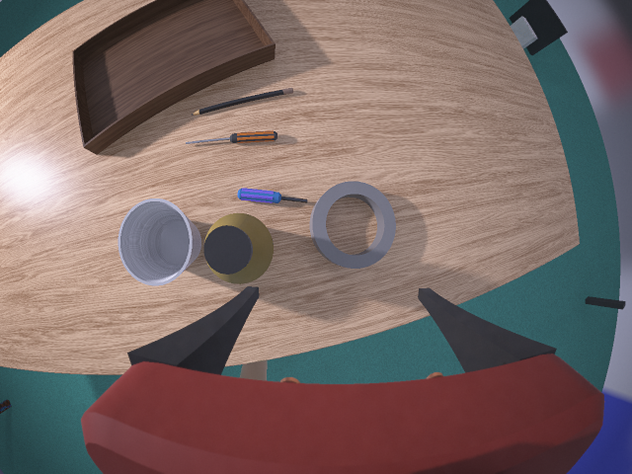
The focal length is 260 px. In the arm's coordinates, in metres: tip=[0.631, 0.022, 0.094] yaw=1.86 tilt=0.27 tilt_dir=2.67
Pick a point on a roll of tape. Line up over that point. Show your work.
Roll of tape: pixel (381, 219)
Spot straight below the gripper: (304, 268)
Gap right in the image ≈ 0.096 m
Gap up in the image ≈ 0.063 m
Image right, in the arm's axes = (cos(yaw), sin(yaw)) = (cos(1.86), sin(1.86)) = (-0.285, 0.958)
Image up, in the arm's axes = (-sin(yaw), cos(yaw)) = (-0.958, -0.285)
Move = gap right × image right + gap up × image up = 0.096 × (-0.285, 0.958) + 0.063 × (-0.958, -0.285) = (-0.088, 0.074) m
Target = tip + move = (0.631, 0.022) + (-0.088, 0.074) = (0.543, 0.096) m
Length of the move = √((-0.088)² + 0.074²) = 0.115 m
Lined up already (within 0.02 m)? 0.115 ≥ 0.02, so no
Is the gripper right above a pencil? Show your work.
Pencil: pixel (244, 100)
Spot straight below the gripper: (304, 268)
Gap right in the image ≈ -0.090 m
Gap up in the image ≈ 0.224 m
Image right, in the arm's axes = (cos(yaw), sin(yaw)) = (cos(1.86), sin(1.86)) = (-0.285, 0.958)
Image up, in the arm's axes = (-sin(yaw), cos(yaw)) = (-0.958, -0.285)
Move = gap right × image right + gap up × image up = -0.090 × (-0.285, 0.958) + 0.224 × (-0.958, -0.285) = (-0.189, -0.150) m
Target = tip + move = (0.631, 0.022) + (-0.189, -0.150) = (0.442, -0.128) m
Length of the move = √((-0.189)² + (-0.150)²) = 0.241 m
Lined up (within 0.02 m)? 0.241 ≥ 0.02, so no
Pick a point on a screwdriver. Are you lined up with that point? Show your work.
Screwdriver: pixel (265, 196)
Spot straight below the gripper: (304, 268)
Gap right in the image ≈ -0.052 m
Gap up in the image ≈ 0.088 m
Image right, in the arm's axes = (cos(yaw), sin(yaw)) = (cos(1.86), sin(1.86)) = (-0.285, 0.958)
Image up, in the arm's axes = (-sin(yaw), cos(yaw)) = (-0.958, -0.285)
Move = gap right × image right + gap up × image up = -0.052 × (-0.285, 0.958) + 0.088 × (-0.958, -0.285) = (-0.069, -0.075) m
Target = tip + move = (0.631, 0.022) + (-0.069, -0.075) = (0.562, -0.053) m
Length of the move = √((-0.069)² + (-0.075)²) = 0.102 m
Lined up (within 0.02 m)? 0.102 ≥ 0.02, so no
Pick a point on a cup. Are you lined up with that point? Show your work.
Cup: pixel (157, 242)
Spot straight below the gripper: (304, 268)
Gap right in the image ≈ -0.192 m
Gap up in the image ≈ 0.028 m
Image right, in the arm's axes = (cos(yaw), sin(yaw)) = (cos(1.86), sin(1.86)) = (-0.285, 0.958)
Image up, in the arm's axes = (-sin(yaw), cos(yaw)) = (-0.958, -0.285)
Move = gap right × image right + gap up × image up = -0.192 × (-0.285, 0.958) + 0.028 × (-0.958, -0.285) = (0.028, -0.192) m
Target = tip + move = (0.631, 0.022) + (0.028, -0.192) = (0.659, -0.170) m
Length of the move = √(0.028² + (-0.192)²) = 0.194 m
Lined up (within 0.02 m)? 0.194 ≥ 0.02, so no
